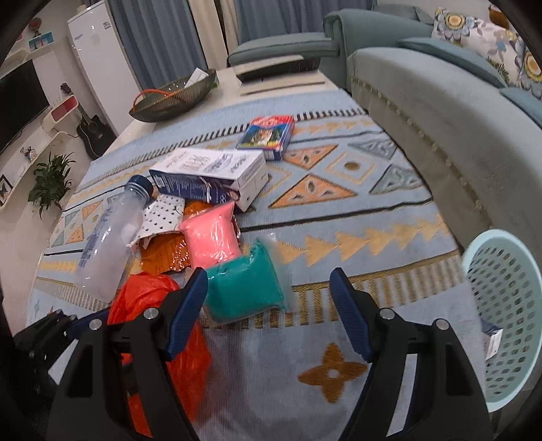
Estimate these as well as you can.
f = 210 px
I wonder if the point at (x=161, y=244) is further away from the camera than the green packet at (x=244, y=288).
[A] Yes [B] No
[A]
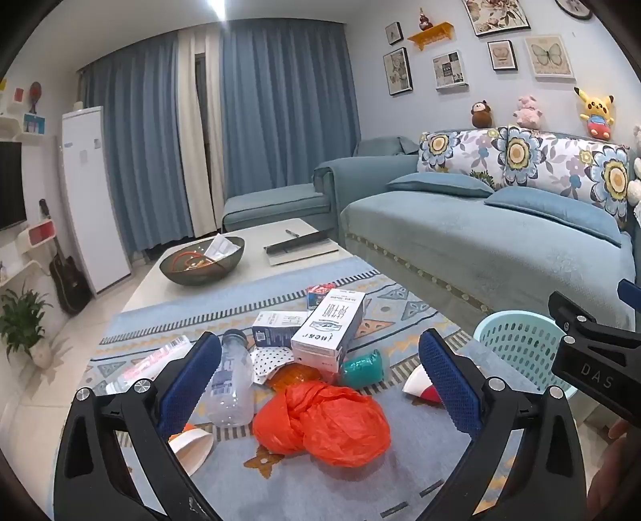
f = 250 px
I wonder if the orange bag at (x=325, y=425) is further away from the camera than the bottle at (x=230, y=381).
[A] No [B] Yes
[A]
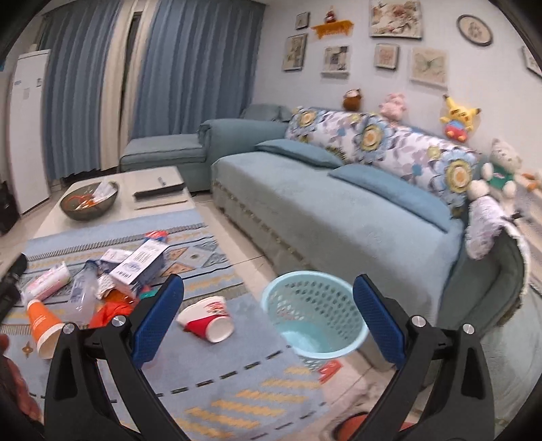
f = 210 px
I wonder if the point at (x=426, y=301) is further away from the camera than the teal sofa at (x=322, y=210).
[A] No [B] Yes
[A]
